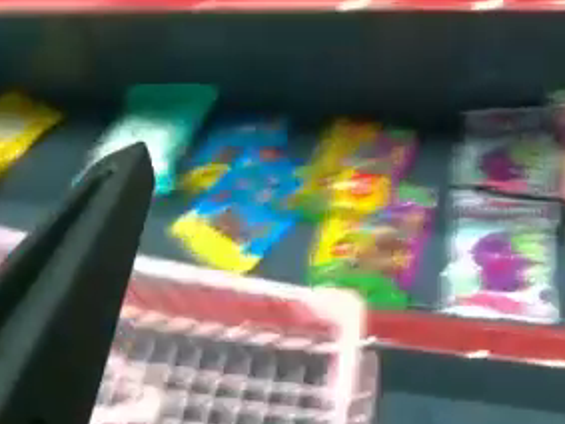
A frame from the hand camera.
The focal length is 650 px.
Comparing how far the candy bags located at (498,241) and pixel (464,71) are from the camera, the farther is pixel (464,71).
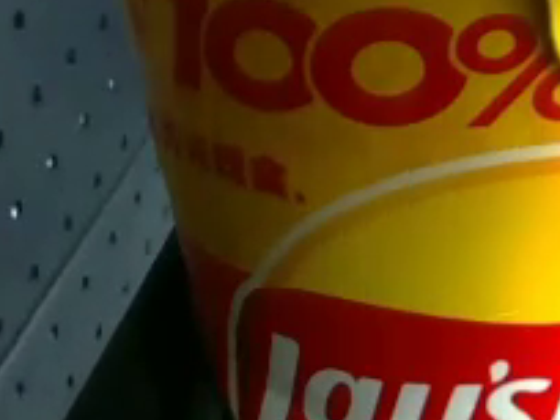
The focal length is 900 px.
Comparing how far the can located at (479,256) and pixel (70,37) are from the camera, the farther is pixel (70,37).
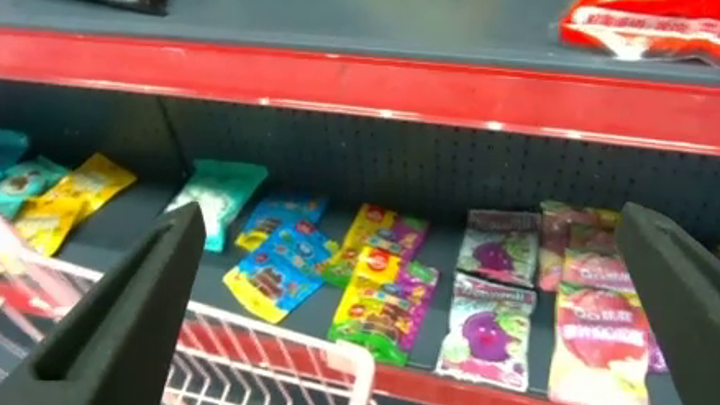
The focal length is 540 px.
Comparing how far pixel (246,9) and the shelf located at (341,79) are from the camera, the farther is pixel (246,9).
